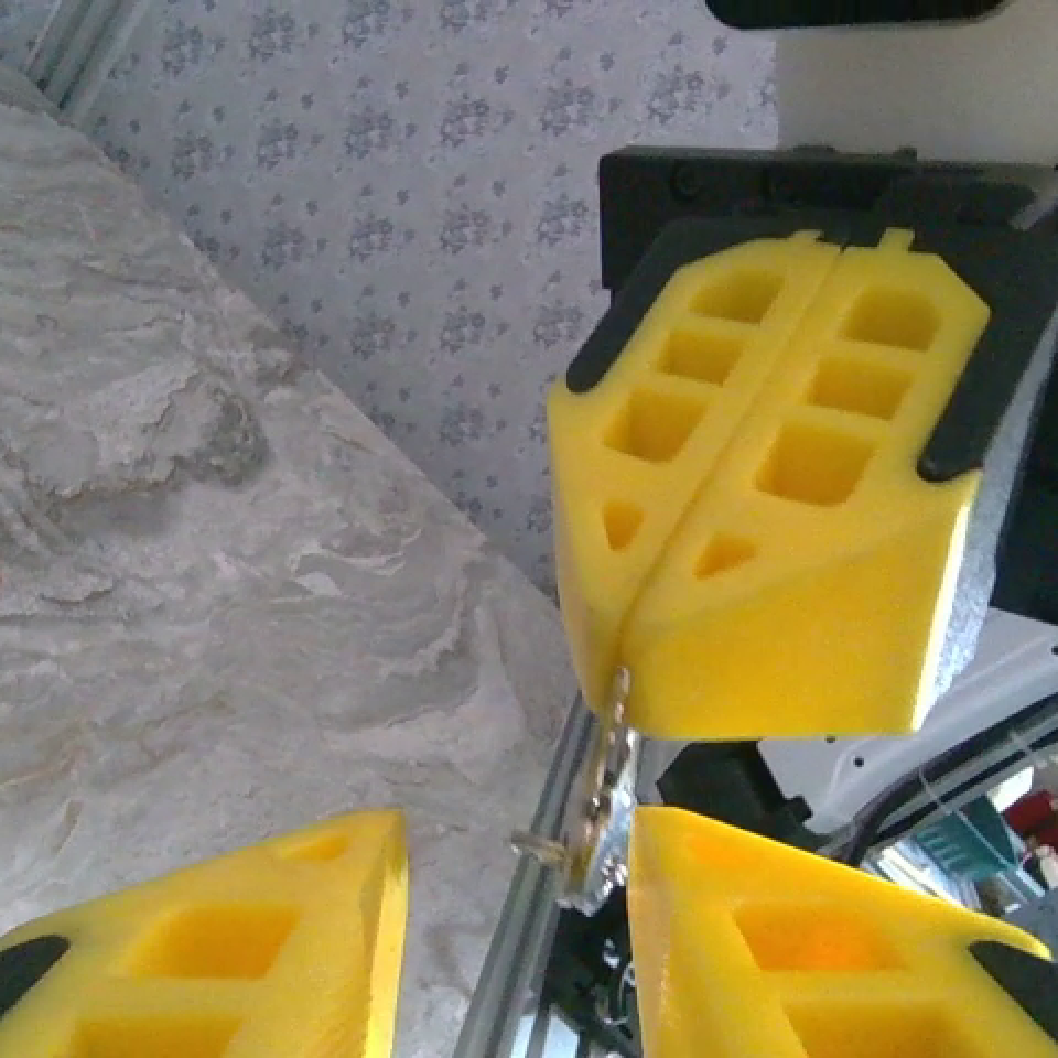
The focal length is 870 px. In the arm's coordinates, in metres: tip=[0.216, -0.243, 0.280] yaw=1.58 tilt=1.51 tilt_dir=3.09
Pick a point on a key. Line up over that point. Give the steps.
Key: pixel (611, 763)
Going straight down, the gripper lands at: (516, 855)
Error right in the image ≈ 0.001 m
Error up in the image ≈ 0.004 m
Image right, in the arm's axes = (cos(yaw), sin(yaw)) = (cos(1.58), sin(1.58)) = (-0.009, 1.000)
Image up, in the arm's axes = (-sin(yaw), cos(yaw)) = (-1.000, -0.009)
Move = error right · image right + error up · image up = 0.001 · (-0.009, 1.000) + 0.004 · (-1.000, -0.009) = (-0.004, 0.001) m
Goal = tip + move = (0.216, -0.243) + (-0.004, 0.001) = (0.212, -0.242) m
Length of the move = √((-0.004)² + 0.001²) = 0.004 m
Lined up before the move (within 0.02 m)? 0.004 < 0.02, so yes
